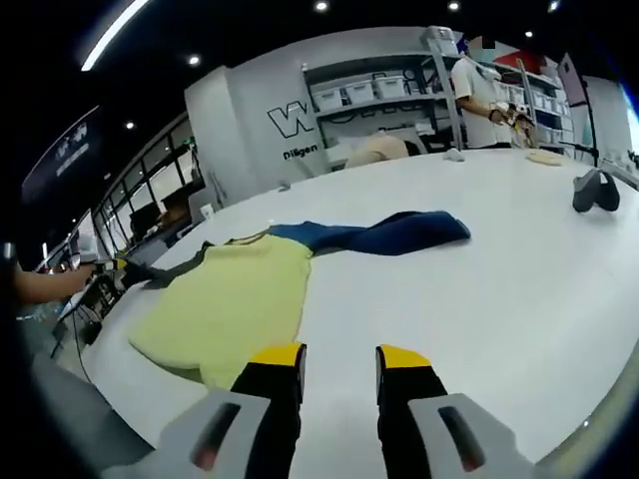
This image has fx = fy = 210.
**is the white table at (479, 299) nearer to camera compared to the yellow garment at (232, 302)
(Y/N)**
Y

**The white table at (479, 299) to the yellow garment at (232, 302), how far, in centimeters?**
31.0cm

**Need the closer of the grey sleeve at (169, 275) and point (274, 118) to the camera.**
The grey sleeve at (169, 275)

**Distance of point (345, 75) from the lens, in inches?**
74.7in

